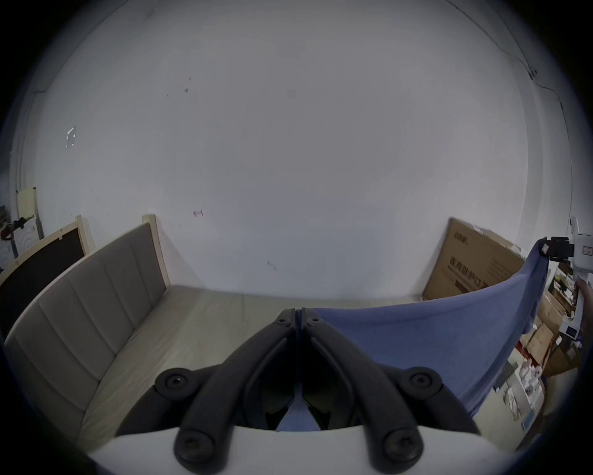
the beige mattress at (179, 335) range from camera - 0.52 m
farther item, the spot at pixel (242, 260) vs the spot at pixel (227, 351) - the spot at pixel (242, 260)
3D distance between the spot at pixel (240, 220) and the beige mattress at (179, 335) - 0.54 m
